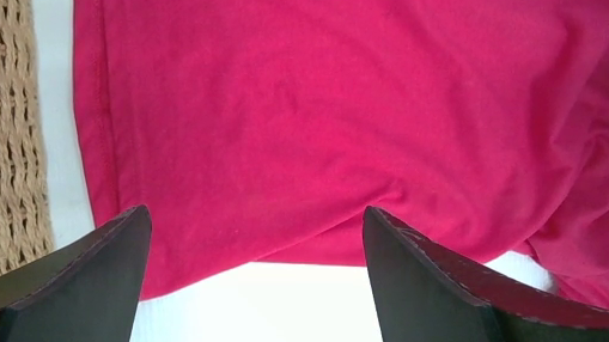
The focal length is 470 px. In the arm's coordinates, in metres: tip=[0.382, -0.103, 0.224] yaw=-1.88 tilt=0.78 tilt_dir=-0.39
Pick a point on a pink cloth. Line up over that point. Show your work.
Pink cloth: at (317, 43)
Going straight down, the gripper lands at: (237, 155)
Error right in the picture ~ 0.061 m
Error up in the picture ~ 0.083 m
Picture right, in the arm's axes = (cos(yaw), sin(yaw)) = (cos(-1.88), sin(-1.88)) = (-0.304, -0.953)
Picture up, in the arm's axes = (-sin(yaw), cos(yaw)) = (0.953, -0.304)
Move = error right * picture right + error up * picture up = 0.061 * (-0.304, -0.953) + 0.083 * (0.953, -0.304) = (0.061, -0.083) m
New position = tip + move = (0.382, -0.103) + (0.061, -0.083) = (0.443, -0.186) m
Distance to move = sqrt(0.061**2 + (-0.083)**2) = 0.103 m
Lined up before the move (within 0.02 m)? 0.103 >= 0.02, so no
